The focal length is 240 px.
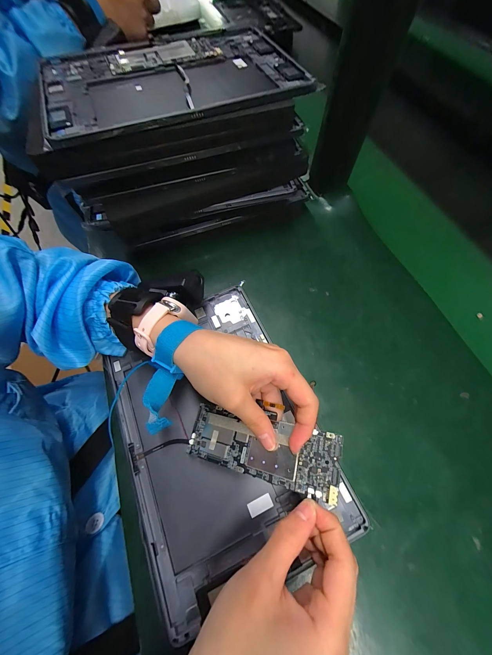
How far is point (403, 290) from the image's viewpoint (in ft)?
1.00

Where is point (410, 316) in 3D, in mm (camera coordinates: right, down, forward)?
(198, -13, 289)

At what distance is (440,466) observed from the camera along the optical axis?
0.23 metres

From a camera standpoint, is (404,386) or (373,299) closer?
(404,386)

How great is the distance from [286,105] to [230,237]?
155 mm

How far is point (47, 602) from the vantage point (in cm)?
17.4

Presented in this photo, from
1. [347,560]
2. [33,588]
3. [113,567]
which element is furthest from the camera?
[113,567]

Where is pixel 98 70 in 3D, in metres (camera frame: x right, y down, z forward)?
(-0.156, -0.272, 0.254)

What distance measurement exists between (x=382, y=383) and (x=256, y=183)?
274mm

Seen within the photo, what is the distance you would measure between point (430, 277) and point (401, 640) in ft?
1.49

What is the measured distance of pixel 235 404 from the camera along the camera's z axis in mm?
169

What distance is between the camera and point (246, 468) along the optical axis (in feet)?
0.62

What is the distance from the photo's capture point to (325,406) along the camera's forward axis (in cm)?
24.8

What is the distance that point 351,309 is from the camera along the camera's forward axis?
29.8 centimetres

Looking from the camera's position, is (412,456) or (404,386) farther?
(404,386)

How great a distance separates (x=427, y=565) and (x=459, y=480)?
7.6 centimetres

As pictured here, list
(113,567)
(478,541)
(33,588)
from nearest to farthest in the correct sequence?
1. (33,588)
2. (478,541)
3. (113,567)

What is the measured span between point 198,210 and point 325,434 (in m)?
0.27

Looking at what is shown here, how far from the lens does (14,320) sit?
0.713 ft

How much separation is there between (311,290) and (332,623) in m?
0.28

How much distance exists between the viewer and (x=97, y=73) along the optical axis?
255 millimetres

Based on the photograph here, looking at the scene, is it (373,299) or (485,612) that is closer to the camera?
(485,612)

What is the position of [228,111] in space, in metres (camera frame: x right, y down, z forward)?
(-0.017, -0.204, 0.227)
